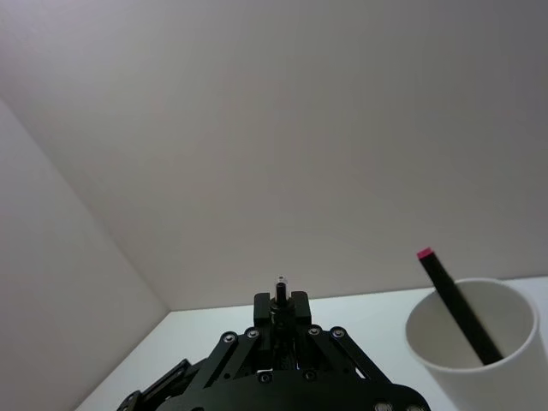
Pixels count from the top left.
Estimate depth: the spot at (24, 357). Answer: 26.2 inches
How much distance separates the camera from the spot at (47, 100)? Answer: 25.9 inches
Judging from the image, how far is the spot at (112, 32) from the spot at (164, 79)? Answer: 4.0 inches
